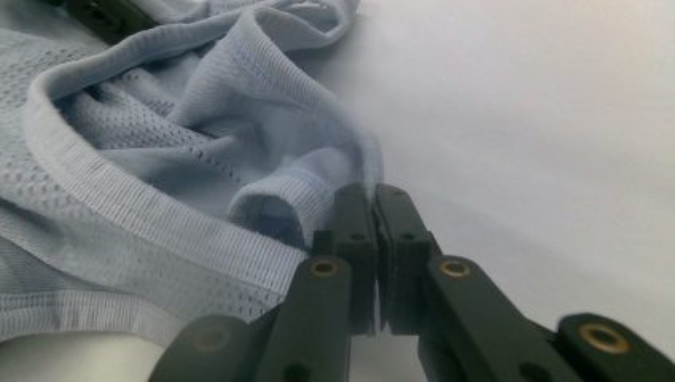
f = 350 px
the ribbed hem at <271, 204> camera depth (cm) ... 12.7
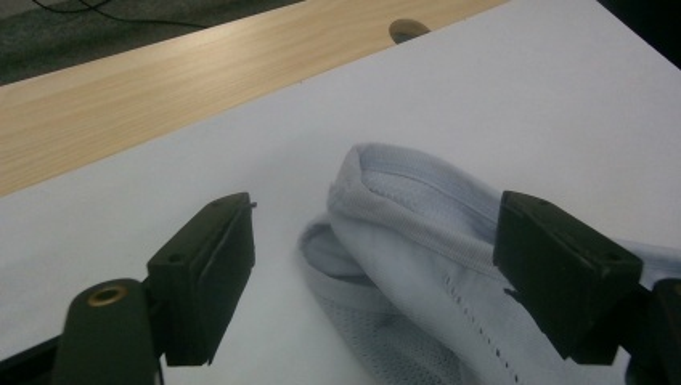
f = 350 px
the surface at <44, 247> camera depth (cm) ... 18.8
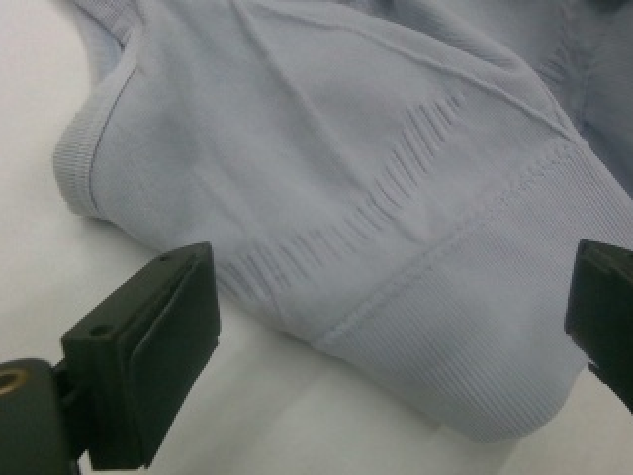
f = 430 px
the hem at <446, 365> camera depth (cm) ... 12.5
